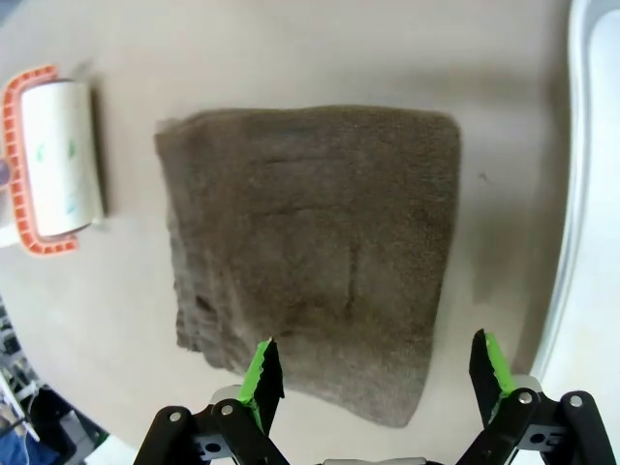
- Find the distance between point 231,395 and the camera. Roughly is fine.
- 10 centimetres.
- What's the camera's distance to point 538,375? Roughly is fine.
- 12 centimetres.
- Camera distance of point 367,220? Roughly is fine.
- 16 centimetres.
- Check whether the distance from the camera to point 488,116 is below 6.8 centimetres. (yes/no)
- No.
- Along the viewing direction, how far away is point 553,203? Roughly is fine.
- 12 centimetres.
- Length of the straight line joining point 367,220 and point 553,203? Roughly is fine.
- 8 centimetres.
